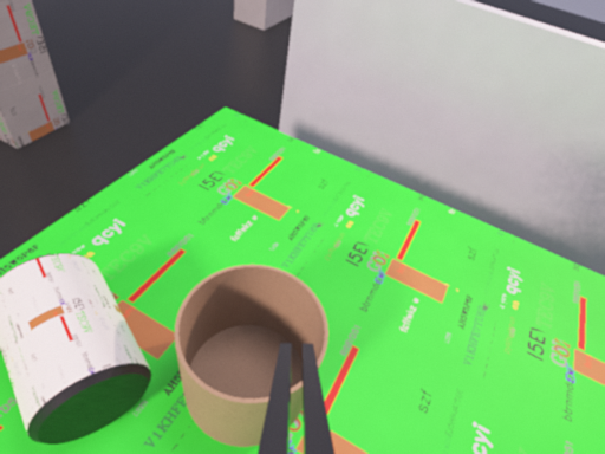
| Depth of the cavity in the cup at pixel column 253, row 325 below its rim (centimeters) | 8.2 |
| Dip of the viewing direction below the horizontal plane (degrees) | 46 |
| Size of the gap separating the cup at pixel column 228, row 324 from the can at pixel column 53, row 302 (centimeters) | 1.9 |
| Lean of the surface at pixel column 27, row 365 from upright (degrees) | 52 |
